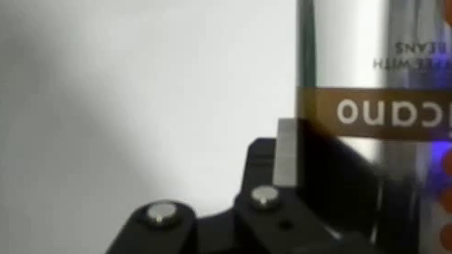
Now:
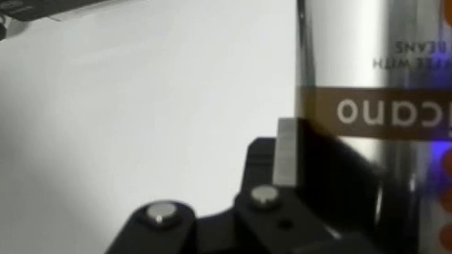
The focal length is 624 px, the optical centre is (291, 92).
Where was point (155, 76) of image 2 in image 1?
[199, 3]
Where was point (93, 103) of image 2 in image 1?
[132, 28]
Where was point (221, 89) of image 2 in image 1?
[271, 22]
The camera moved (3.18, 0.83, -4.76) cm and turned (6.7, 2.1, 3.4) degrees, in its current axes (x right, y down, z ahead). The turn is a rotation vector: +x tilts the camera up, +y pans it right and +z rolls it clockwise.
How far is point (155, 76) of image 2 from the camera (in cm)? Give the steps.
Match in image 1: (199, 3)
Lens distortion: small
Corrected for the turn = (199, 3) rotated by (-6.7, -2.1, -3.4) degrees = (173, 82)
Disparity in x = 173 − 155 = 18 px
Pixels from centre = 173 − 291 = -118 px
Depth = (focal length × move right − pixels from centre × move ahead) / disparity = (624 × 3.18 − (-118) × (-4.76)) / 18 = (1984.32 − 561.68) / 18 = 1422.64 / 18 = 79.0 cm
